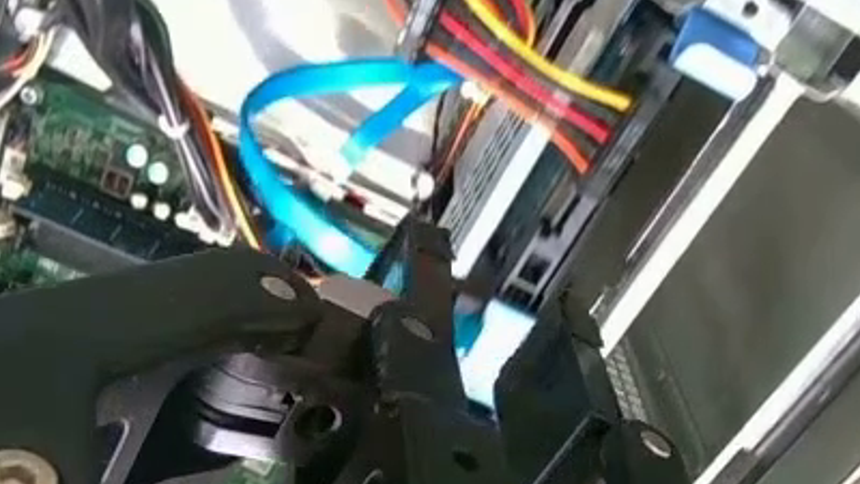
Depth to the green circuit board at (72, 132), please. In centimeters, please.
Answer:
approx. 32.1 cm
